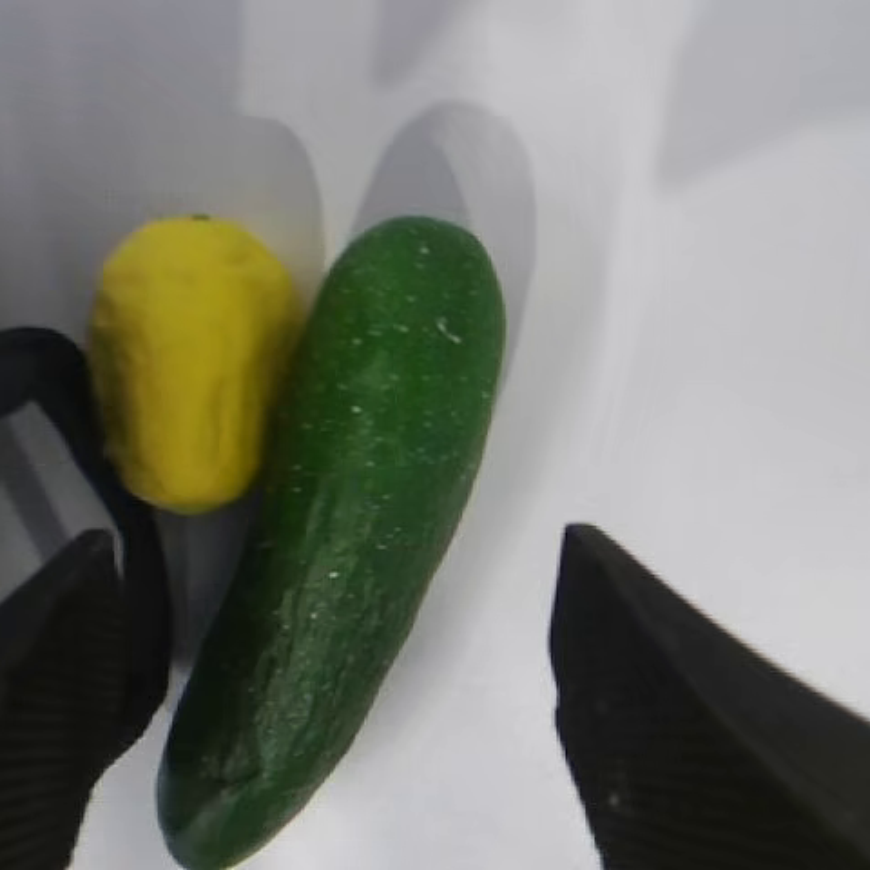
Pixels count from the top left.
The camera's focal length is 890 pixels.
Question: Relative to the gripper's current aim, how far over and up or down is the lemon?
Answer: 2.8 centimetres to the left, then 0.9 centimetres up

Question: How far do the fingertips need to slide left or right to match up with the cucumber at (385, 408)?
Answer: 1.2 centimetres to the right

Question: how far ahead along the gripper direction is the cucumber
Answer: 6.2 centimetres

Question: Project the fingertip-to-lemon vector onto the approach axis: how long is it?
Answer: 8.6 centimetres

